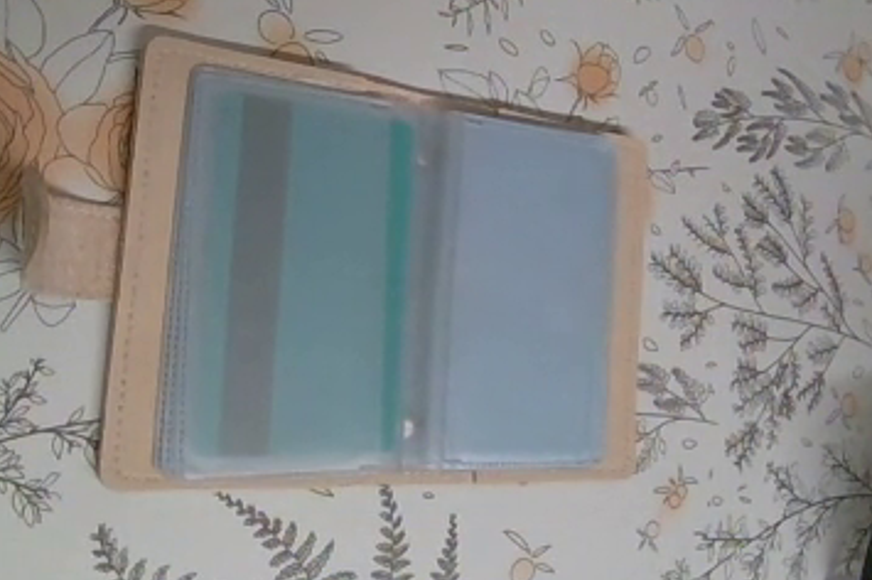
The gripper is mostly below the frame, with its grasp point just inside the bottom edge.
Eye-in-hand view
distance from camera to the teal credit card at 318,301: 24 cm
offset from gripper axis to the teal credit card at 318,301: left by 2 cm, down by 5 cm
